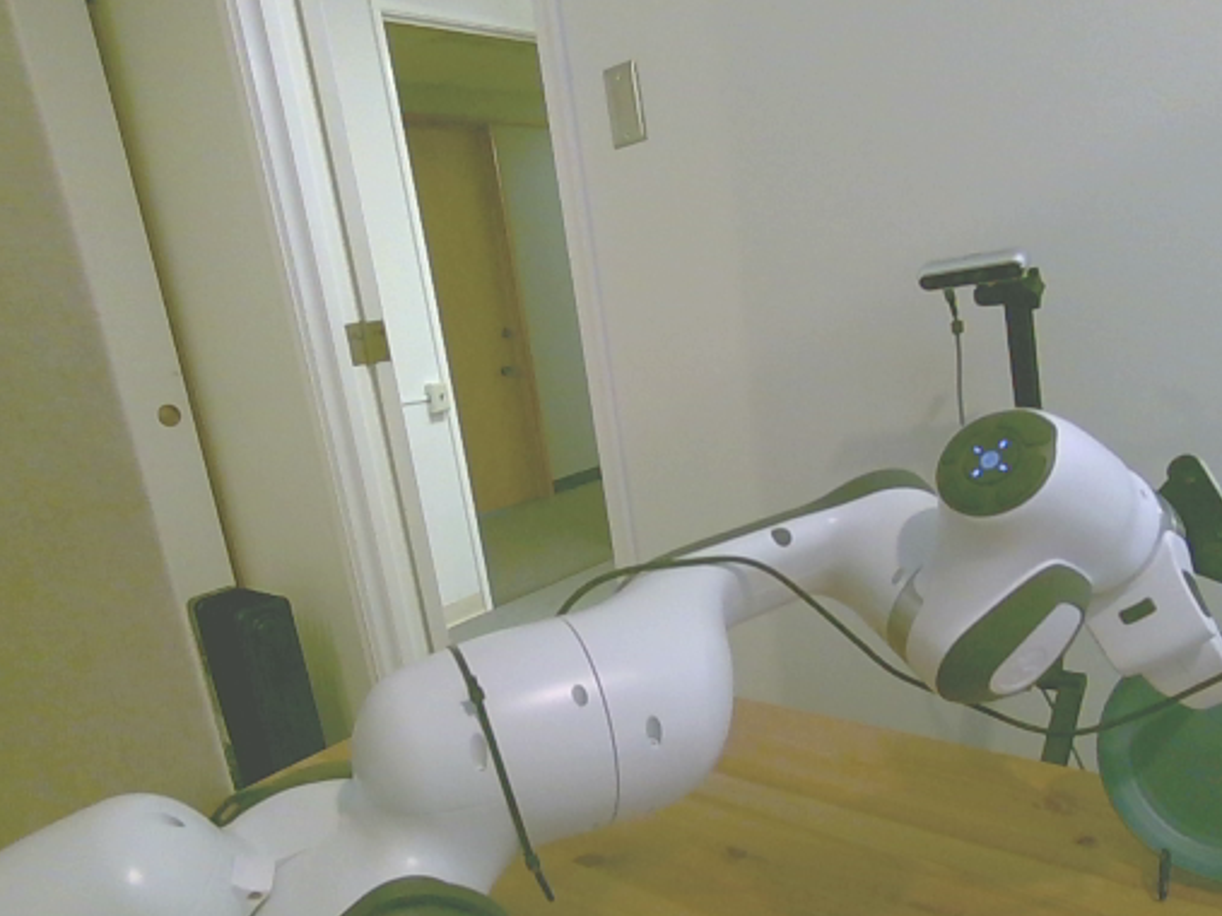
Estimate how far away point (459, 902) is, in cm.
40.6
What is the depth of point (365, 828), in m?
0.422
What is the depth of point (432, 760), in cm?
40.5
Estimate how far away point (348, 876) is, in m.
0.405
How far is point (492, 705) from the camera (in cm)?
41.7
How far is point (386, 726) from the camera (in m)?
0.411
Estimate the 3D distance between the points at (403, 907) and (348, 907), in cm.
2.3
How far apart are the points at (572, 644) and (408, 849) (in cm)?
11.5
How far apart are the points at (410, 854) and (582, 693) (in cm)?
10.1
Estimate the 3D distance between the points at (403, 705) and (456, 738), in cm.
2.9
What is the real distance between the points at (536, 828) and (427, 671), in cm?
8.8
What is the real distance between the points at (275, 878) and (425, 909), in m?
0.080
